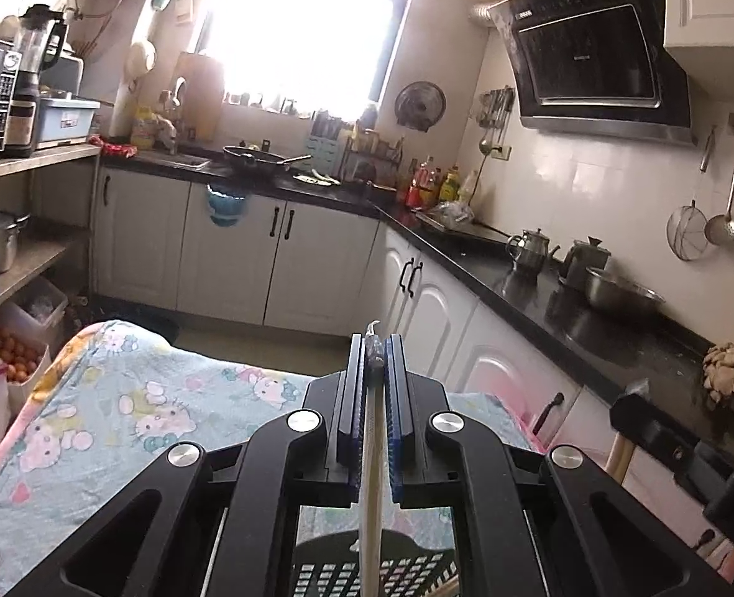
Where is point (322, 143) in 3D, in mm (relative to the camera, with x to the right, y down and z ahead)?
(-245, -839, 1967)

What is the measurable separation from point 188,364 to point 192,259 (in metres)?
1.08

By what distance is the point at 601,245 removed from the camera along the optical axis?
1.14 meters

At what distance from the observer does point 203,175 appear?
4.525 feet

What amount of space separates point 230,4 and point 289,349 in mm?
1942

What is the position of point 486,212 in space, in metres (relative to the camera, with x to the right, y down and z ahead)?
(0.604, -0.424, 1.837)

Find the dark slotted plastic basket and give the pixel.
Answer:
[420,589]

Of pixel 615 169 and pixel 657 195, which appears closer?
pixel 657 195

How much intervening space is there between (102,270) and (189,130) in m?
0.85

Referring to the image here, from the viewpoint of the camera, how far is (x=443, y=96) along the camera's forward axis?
1.99 meters

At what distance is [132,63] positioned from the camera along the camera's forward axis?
51.82 inches

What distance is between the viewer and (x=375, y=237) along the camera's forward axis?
5.480 ft

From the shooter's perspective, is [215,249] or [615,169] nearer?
[615,169]

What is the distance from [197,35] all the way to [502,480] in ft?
7.63

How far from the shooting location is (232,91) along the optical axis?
1804 millimetres

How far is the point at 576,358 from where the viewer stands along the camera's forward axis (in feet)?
1.94

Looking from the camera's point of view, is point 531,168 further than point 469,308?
Yes

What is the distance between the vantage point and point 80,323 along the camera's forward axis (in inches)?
45.45
